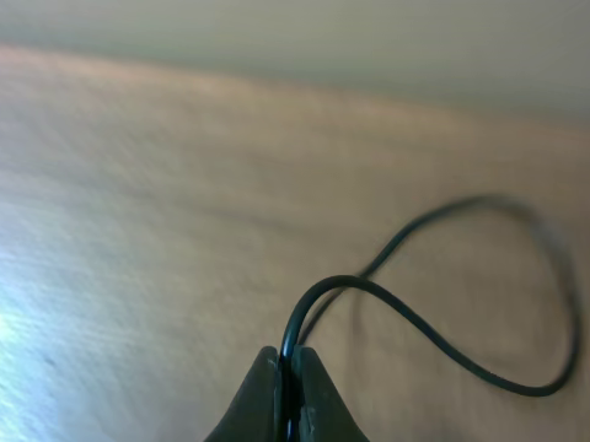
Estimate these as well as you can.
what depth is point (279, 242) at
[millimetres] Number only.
189
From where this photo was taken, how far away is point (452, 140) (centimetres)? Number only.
23.2
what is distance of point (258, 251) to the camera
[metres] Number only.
0.186
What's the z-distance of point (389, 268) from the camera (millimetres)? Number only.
185
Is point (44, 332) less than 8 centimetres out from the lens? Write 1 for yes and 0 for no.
0
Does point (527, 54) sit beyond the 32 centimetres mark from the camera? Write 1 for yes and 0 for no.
0
